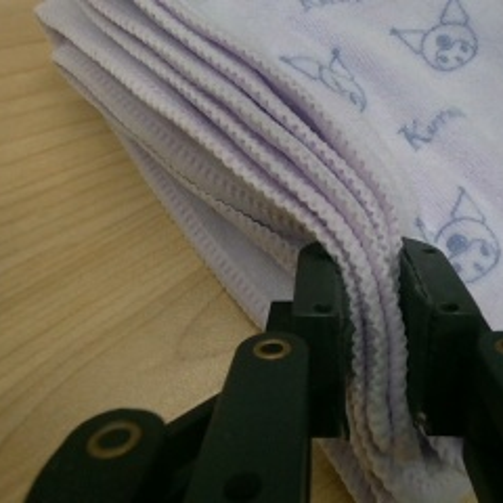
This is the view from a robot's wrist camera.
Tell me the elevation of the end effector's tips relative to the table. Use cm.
2.2

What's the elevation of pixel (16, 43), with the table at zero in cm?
0.0

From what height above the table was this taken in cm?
12.3

